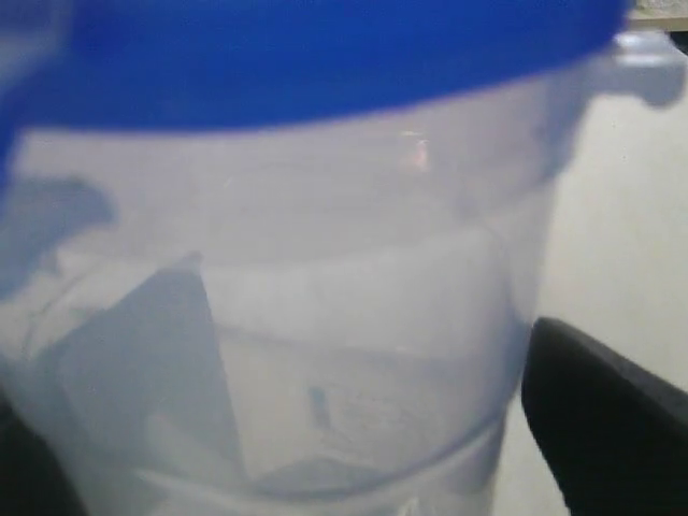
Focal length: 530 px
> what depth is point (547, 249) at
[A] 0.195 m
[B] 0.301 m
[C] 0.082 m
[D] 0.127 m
B
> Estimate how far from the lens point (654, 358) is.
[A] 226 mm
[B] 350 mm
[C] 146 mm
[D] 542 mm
A
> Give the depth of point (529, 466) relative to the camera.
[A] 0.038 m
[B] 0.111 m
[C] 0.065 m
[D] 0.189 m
D
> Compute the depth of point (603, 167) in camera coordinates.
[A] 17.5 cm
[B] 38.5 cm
B
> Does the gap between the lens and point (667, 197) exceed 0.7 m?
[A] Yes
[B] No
B
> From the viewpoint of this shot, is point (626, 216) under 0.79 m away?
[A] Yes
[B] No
A
